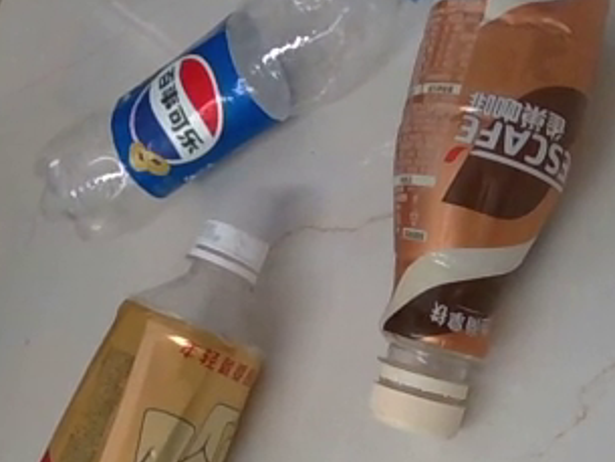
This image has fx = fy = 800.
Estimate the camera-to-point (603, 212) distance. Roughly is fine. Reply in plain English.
It's about 0.28 meters away.

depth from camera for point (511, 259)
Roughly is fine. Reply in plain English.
Close to 0.26 meters.

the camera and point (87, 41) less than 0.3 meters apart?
No

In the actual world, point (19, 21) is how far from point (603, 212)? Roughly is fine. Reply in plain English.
About 0.53 meters.

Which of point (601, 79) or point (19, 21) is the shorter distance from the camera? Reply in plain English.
Point (601, 79), it seems.

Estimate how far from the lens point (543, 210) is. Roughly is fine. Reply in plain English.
Point (543, 210) sits about 0.26 meters away.

